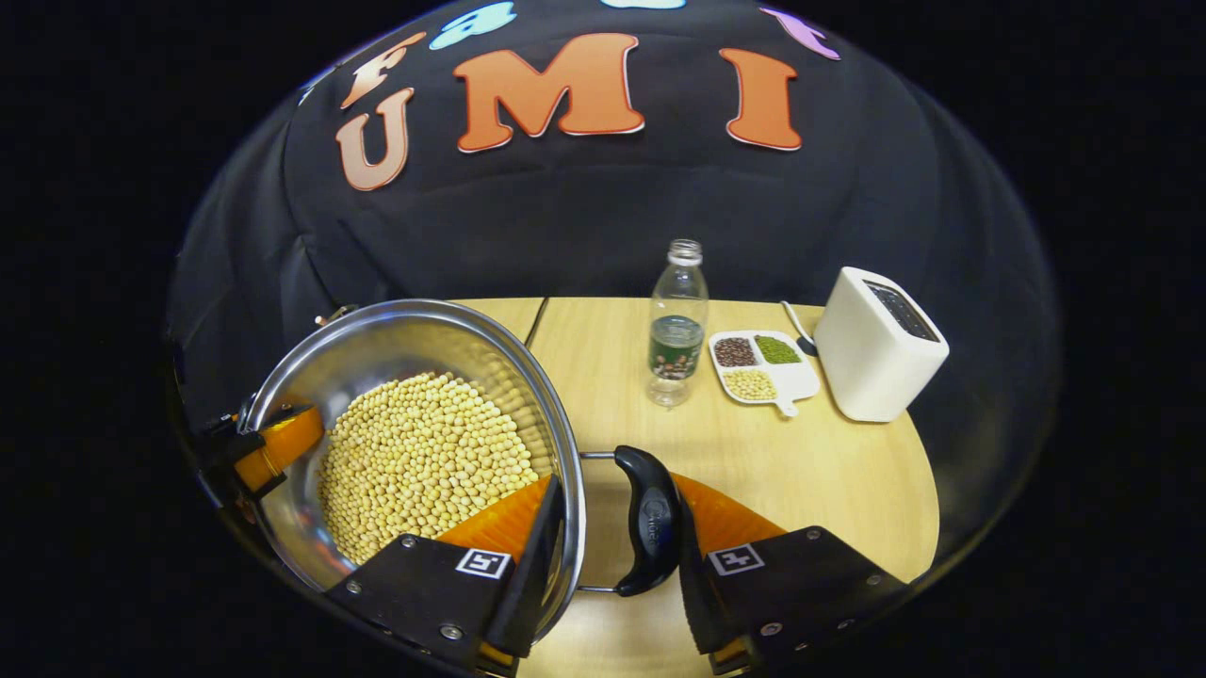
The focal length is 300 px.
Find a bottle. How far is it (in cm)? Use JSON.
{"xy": [680, 290], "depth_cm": 26.3}
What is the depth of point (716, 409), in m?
0.350
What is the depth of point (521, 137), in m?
0.398
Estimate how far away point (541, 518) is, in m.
0.091
